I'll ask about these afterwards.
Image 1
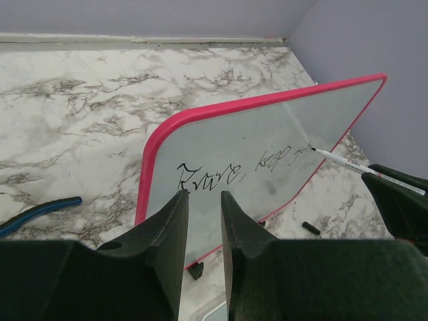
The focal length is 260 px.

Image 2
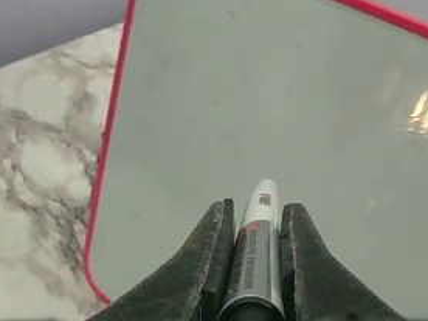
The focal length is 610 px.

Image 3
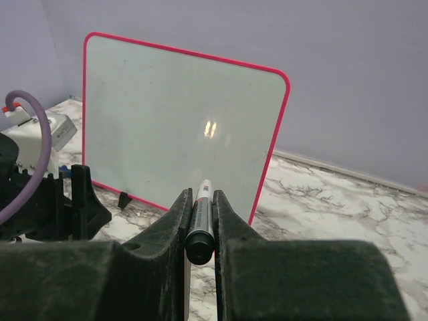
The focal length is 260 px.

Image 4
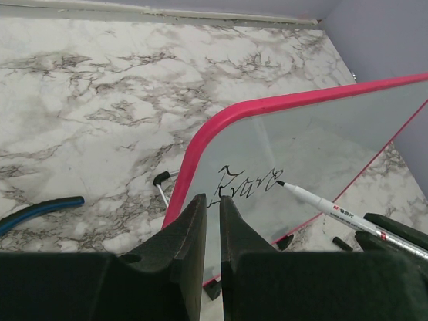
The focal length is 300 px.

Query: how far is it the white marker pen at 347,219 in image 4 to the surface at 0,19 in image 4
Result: approx. 483 mm
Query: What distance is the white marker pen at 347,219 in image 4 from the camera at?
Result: approx. 214 mm
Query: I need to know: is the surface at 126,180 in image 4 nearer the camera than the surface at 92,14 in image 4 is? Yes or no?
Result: yes
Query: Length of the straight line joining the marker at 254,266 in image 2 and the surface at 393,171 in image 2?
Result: approx. 199 mm
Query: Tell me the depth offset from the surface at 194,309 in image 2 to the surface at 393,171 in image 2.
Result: approx. 206 mm
